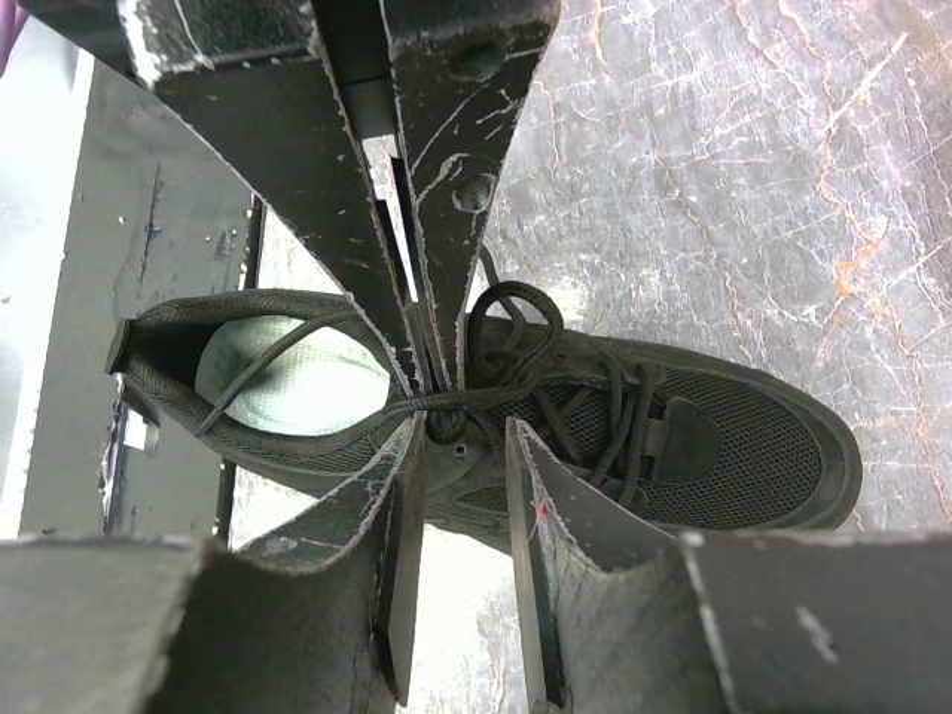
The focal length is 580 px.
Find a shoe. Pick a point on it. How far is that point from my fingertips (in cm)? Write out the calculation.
Where the fingertips would meet: at (465, 440), depth ≈ 14.9 cm
Shoe: at (695, 439), depth ≈ 19.9 cm
Forward = object depth - fingertip depth = 19.9 - 14.9 = 5.0 cm
Right of the fingertips ≈ 7.8 cm
Down from the fingertips ≈ 0.7 cm
Distance = √(forward² + right² + down²) = √(5.0² + 7.8² + 0.7²) = 9.3 cm
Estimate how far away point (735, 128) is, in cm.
29.3
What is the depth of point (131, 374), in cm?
19.3
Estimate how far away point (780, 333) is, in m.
0.272
